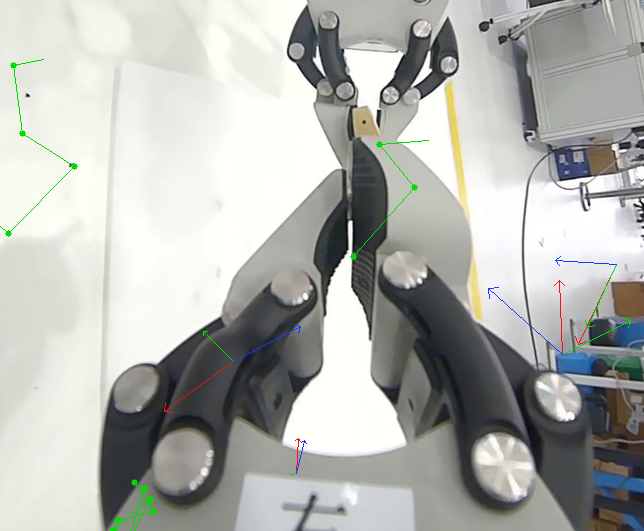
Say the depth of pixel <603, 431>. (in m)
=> About 2.23 m
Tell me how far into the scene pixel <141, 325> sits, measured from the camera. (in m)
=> About 0.29 m
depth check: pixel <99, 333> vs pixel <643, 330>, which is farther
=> Pixel <643, 330>
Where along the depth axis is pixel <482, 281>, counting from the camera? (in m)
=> About 2.31 m
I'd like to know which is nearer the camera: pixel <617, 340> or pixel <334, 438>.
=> Pixel <334, 438>
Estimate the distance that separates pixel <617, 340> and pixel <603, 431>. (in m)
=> About 2.09 m
